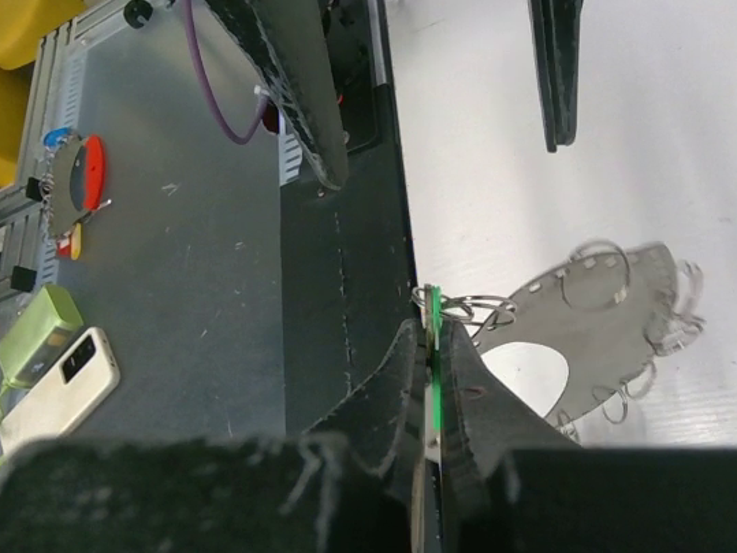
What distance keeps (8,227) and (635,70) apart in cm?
80.7

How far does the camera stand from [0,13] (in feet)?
7.424

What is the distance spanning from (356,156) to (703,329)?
0.332m

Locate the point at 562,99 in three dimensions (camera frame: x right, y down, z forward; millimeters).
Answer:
(48, -44, 141)

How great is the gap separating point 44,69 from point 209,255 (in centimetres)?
54.3

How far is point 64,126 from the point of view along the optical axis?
852 mm

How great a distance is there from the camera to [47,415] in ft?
2.173

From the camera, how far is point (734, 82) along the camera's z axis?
0.383 metres

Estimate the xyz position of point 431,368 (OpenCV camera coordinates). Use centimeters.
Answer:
(1.3, 1.8, 11.6)

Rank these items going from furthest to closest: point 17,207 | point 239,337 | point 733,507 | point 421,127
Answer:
point 17,207, point 239,337, point 421,127, point 733,507

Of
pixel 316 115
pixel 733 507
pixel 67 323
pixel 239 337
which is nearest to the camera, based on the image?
pixel 733 507

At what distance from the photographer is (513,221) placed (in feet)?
1.461

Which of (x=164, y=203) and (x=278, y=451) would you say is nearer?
(x=278, y=451)

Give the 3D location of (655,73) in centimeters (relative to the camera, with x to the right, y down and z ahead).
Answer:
(21.6, -15.3, 41.6)

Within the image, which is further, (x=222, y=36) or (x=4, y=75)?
(x=4, y=75)

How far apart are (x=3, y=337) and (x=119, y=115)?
29.9 centimetres

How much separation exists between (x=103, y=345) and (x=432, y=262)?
1.246ft

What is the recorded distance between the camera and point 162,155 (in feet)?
2.346

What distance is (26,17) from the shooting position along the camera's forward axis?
215.8cm

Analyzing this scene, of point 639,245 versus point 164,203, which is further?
point 164,203

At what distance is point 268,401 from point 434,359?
426 millimetres

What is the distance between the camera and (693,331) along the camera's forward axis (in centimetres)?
35.5

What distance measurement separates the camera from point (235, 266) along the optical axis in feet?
1.951
